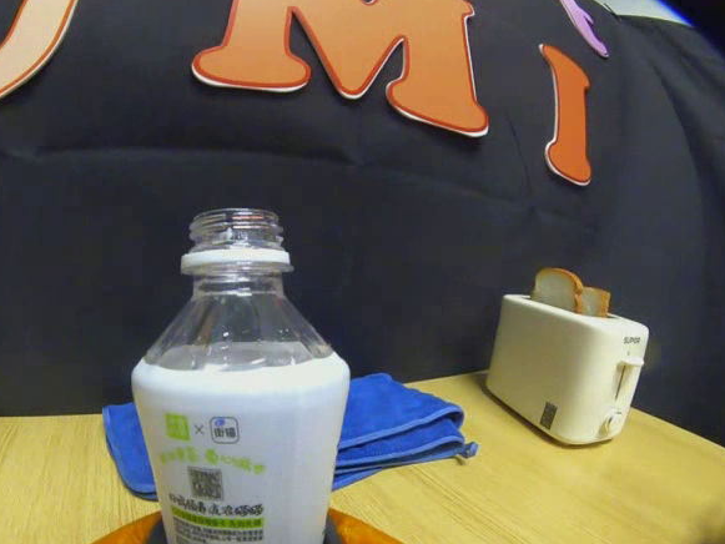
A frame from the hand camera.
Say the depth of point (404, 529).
Roughly 8.8 inches
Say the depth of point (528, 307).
Roughly 17.9 inches
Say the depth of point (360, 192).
Roughly 17.2 inches
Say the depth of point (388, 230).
Roughly 18.2 inches
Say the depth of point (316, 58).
Roughly 15.5 inches
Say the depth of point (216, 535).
Roughly 3.0 inches
